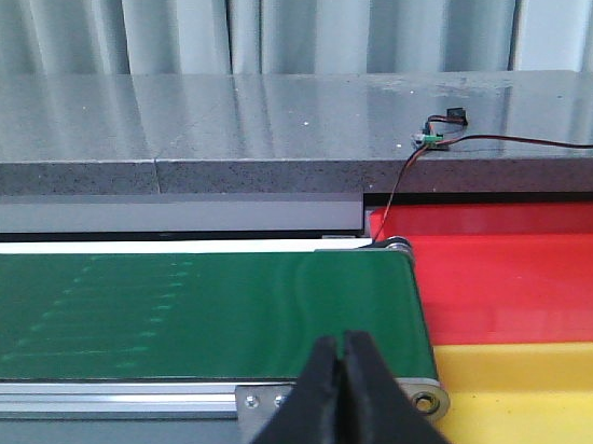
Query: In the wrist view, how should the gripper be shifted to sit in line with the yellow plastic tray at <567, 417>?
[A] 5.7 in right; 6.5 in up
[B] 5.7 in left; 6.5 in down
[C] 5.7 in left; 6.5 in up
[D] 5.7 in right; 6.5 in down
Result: [D]
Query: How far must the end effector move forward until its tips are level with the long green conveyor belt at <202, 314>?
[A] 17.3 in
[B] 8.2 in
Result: [B]
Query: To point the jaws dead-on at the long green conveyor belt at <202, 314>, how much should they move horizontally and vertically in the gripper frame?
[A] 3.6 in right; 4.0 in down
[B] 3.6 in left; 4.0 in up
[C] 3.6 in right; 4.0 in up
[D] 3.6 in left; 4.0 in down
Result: [D]
